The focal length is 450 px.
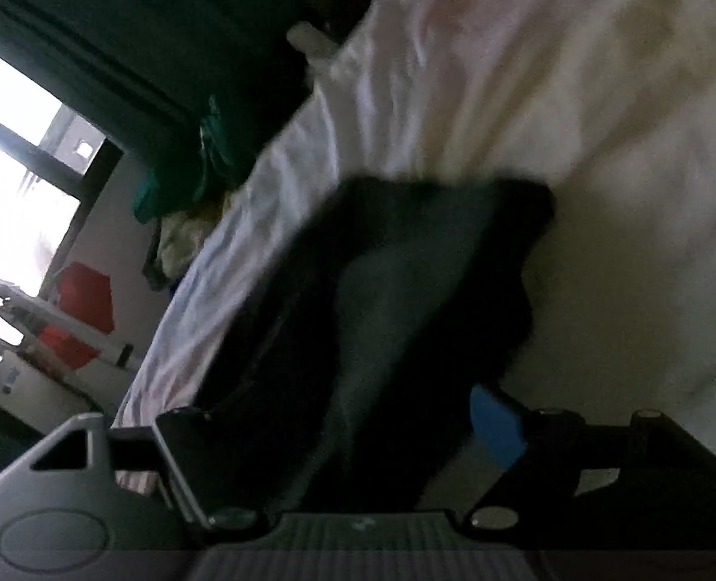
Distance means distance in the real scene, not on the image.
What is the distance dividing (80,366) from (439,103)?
1.306 meters

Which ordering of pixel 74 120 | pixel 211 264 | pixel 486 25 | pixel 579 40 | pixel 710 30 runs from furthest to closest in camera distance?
1. pixel 74 120
2. pixel 211 264
3. pixel 486 25
4. pixel 579 40
5. pixel 710 30

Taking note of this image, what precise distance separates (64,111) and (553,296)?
186.3cm

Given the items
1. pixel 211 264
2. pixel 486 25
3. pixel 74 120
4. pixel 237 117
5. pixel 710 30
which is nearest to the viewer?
pixel 710 30

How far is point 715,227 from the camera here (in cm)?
15.1

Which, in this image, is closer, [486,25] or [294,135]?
[486,25]

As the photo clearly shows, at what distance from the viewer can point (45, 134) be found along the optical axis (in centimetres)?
138.1

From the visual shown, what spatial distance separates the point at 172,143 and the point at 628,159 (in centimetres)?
145.2

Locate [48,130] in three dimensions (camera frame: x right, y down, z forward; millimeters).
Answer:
(-1236, -633, 1381)

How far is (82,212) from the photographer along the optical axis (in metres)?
1.505

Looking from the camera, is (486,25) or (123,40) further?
(123,40)

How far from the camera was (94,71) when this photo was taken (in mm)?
1179

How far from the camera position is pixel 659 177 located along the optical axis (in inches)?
7.29

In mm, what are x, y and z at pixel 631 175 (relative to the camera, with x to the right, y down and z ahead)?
(144, -61, 199)

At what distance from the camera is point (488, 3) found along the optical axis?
38.0cm

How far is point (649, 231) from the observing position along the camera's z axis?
0.590 ft

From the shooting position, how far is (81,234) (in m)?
1.476

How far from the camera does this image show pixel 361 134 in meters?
0.440

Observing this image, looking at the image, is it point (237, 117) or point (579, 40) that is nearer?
point (579, 40)

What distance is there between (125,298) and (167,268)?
33.1cm

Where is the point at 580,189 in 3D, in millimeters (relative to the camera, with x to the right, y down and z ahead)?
(124, -56, 223)

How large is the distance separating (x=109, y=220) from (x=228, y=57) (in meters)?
0.743

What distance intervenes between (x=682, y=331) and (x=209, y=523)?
0.599 ft
